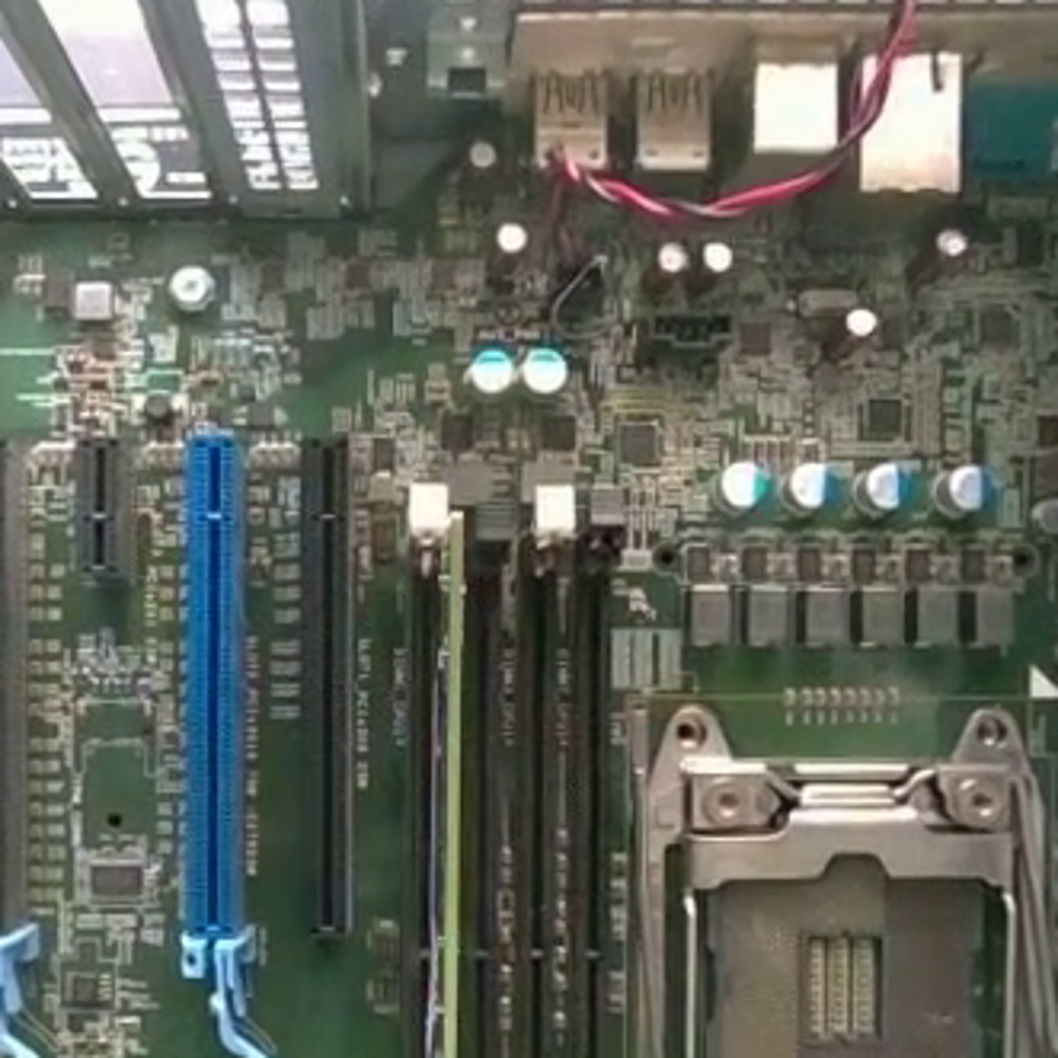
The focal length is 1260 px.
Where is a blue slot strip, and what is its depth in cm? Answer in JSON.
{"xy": [218, 950], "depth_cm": 22.2}
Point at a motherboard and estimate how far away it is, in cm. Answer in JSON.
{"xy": [234, 688], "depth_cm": 22.9}
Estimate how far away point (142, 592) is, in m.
0.236
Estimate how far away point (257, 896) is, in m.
0.235
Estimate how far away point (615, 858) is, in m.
0.233
